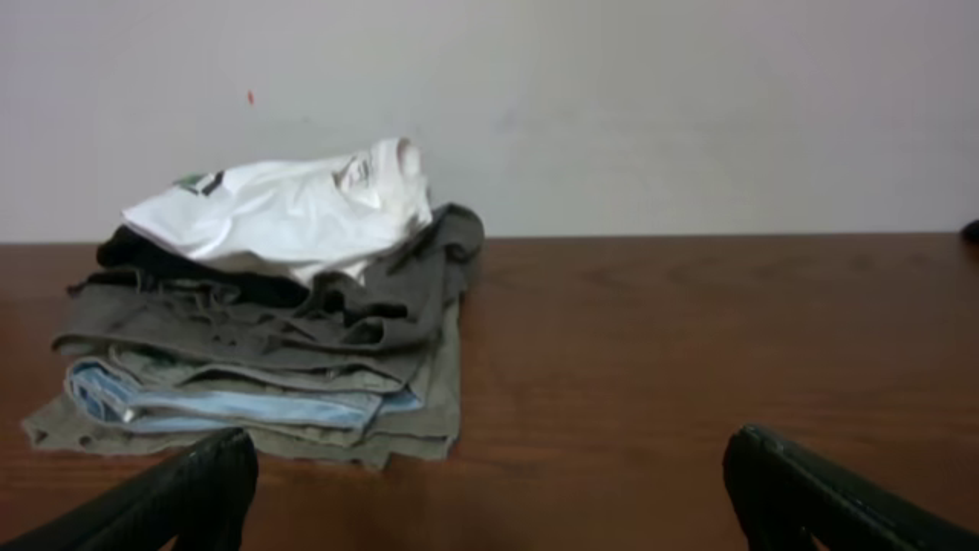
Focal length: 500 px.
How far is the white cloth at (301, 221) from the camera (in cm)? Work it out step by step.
Physical size ≈ 19.6 cm
Opposite edges: (162, 246), (427, 199)
Size in pixels = √((427 - 162)² + (246 - 199)²) = 269 px
Distance from the camera = focal length · physical size / size in pixels = 500 · 19.6 / 269 = 36.4 cm
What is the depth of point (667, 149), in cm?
59.7
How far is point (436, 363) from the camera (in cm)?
38.7
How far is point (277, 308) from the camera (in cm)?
37.5
